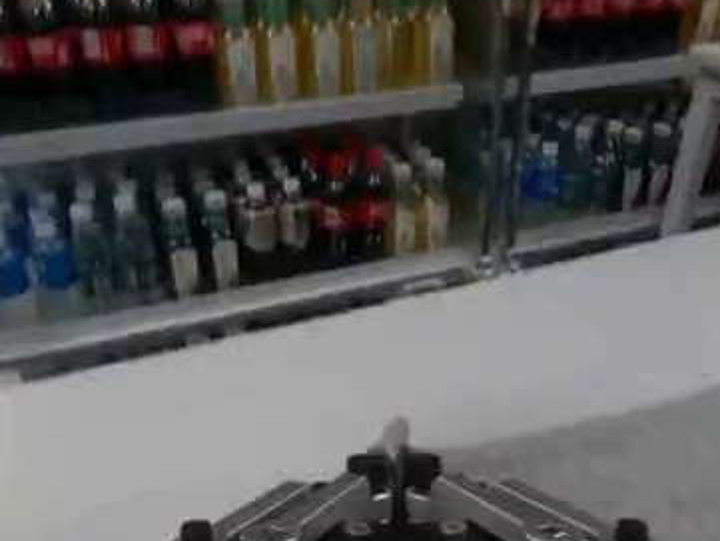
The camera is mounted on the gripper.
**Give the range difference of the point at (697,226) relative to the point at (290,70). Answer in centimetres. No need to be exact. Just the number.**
42

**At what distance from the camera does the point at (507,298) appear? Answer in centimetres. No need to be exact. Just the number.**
45

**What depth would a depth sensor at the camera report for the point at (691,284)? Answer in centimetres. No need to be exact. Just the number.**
46

